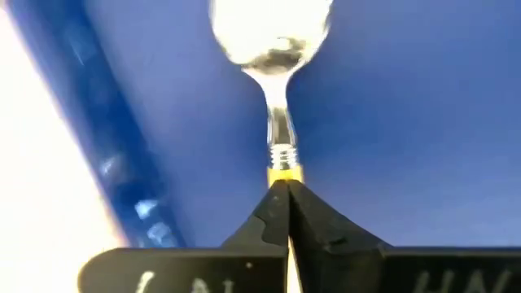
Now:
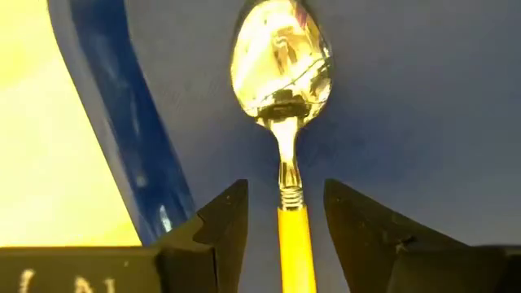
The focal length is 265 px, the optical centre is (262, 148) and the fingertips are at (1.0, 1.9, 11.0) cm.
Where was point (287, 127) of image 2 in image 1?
[276, 78]
